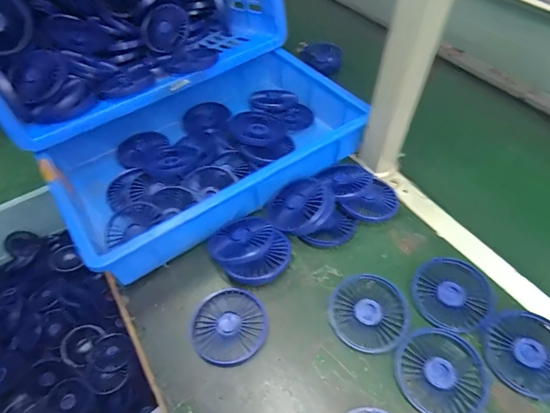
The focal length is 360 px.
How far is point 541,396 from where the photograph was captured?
361mm

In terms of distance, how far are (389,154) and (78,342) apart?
78.0 centimetres

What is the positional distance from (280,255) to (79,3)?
0.61 metres

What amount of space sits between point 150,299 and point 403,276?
0.32 meters

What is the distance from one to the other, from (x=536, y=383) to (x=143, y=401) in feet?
2.47

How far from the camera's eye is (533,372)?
0.37 meters

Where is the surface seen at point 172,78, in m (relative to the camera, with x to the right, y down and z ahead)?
(-0.168, -0.209, 0.594)

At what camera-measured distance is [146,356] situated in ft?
1.37

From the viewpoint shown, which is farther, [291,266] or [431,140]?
[431,140]

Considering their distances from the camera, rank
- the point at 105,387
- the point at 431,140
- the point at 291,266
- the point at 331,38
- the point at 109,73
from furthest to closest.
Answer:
the point at 331,38 > the point at 431,140 > the point at 105,387 > the point at 109,73 > the point at 291,266

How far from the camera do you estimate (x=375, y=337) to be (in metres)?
0.41

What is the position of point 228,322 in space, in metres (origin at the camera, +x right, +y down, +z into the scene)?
(-0.053, 0.135, 0.422)

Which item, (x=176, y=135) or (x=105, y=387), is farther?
(x=105, y=387)

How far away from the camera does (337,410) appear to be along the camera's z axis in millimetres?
371

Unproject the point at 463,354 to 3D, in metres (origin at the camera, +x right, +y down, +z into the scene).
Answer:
(0.199, 0.157, 0.382)

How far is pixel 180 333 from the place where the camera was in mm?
428

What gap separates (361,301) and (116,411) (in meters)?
0.66

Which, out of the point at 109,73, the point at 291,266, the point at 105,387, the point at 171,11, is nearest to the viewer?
the point at 291,266

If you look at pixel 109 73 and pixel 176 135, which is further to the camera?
pixel 176 135

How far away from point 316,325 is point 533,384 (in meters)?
0.23

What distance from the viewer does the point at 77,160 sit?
0.58 meters

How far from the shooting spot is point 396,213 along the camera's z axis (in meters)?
0.51

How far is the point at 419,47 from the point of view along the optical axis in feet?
1.33
